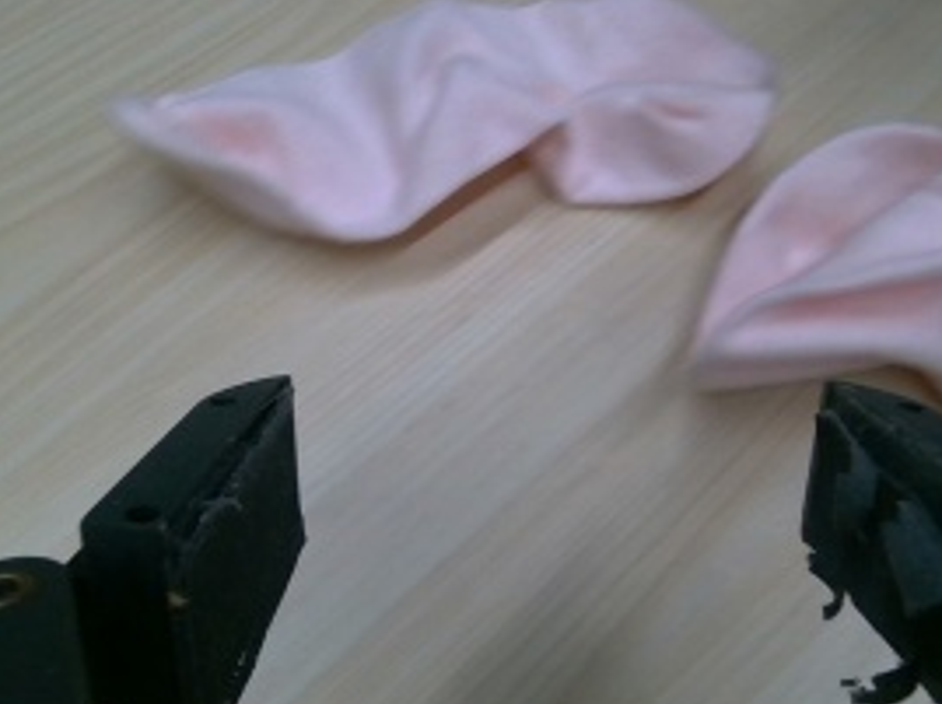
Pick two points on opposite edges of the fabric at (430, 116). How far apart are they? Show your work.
Real size ≈ 16.4 cm
Edge pixels: (158, 154), (768, 70)
Size in the image = √((768 - 158)² + (154 - 70)²) = 616 px
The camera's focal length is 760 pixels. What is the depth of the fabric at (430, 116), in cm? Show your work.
Distance from the camera = focal length × real size / size in the image = 760 × 16.4 / 616 = 20.2 cm
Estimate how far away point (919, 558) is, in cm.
8.1
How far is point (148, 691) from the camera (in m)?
0.068
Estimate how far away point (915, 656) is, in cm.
8.3
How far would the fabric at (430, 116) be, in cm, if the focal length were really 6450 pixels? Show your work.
Distance from the camera = focal length × real size / size in the image = 6450 × 16.4 / 616 = 171.7 cm
